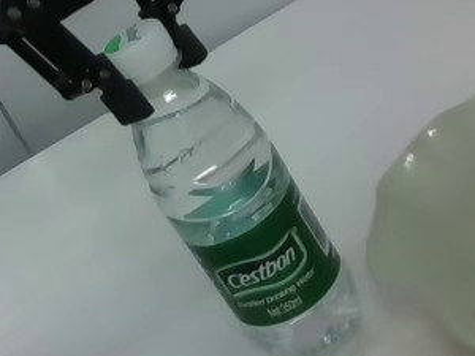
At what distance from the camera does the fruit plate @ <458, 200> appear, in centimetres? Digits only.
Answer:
49
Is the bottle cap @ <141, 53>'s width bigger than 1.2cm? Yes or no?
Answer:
yes
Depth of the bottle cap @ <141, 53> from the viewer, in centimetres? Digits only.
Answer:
40
